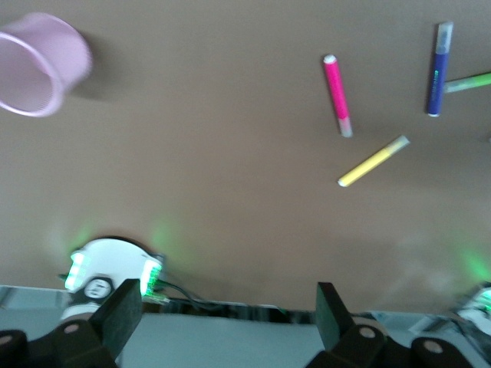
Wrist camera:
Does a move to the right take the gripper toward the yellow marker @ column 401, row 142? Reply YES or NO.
YES.
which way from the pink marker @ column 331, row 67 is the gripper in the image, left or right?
Left.
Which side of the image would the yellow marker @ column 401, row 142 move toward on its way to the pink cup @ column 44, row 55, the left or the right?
Left.
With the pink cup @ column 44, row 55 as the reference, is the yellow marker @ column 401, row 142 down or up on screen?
Down.
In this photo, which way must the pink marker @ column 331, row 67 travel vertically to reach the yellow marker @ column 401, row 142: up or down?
Down.
